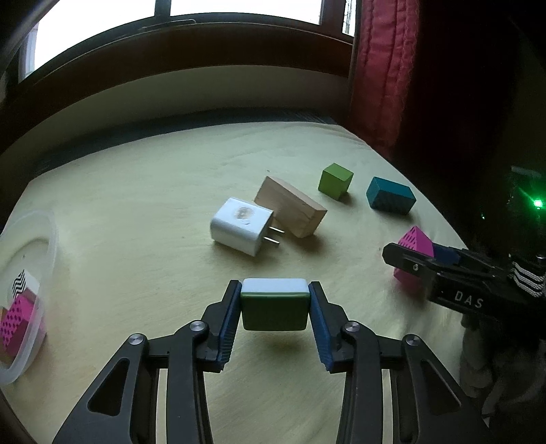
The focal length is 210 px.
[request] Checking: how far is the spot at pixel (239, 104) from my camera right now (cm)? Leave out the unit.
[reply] 44.0
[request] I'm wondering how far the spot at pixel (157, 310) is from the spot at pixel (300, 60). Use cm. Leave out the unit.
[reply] 56.0
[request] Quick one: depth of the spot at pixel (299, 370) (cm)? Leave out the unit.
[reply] 11.8
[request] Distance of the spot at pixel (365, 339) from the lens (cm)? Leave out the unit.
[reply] 6.9
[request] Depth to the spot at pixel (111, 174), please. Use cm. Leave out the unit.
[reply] 23.7
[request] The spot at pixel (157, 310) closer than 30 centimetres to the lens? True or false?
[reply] true
